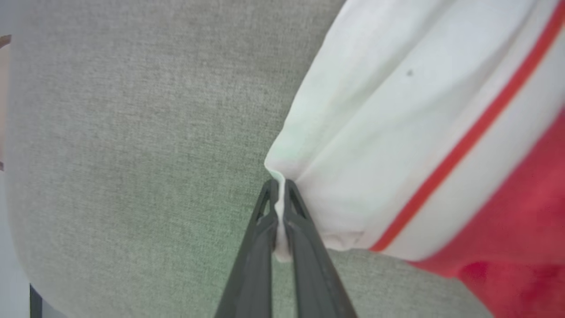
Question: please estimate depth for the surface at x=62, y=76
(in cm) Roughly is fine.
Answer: 14cm.

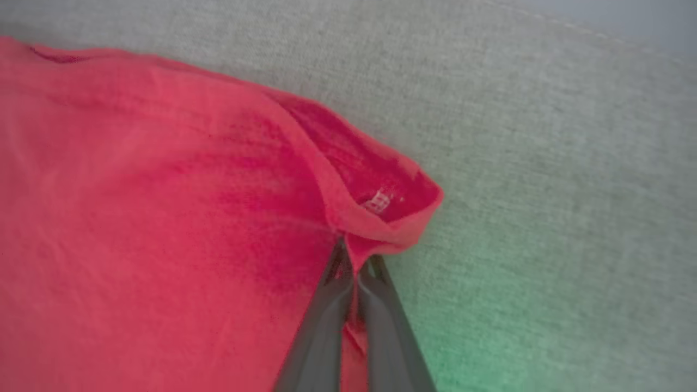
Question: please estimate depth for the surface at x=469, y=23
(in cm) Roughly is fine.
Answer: 11cm.

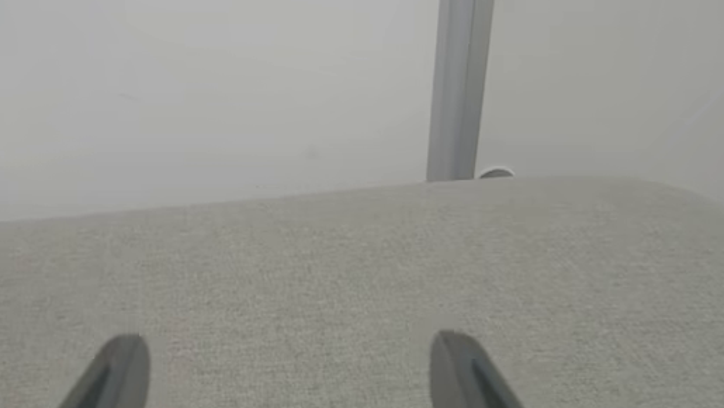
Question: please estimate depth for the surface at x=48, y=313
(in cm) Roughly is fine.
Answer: 30cm.

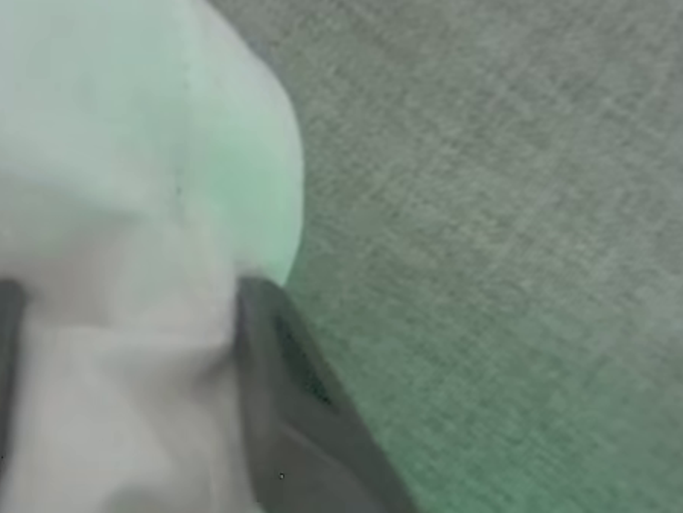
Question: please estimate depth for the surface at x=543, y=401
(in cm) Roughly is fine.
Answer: 10cm.

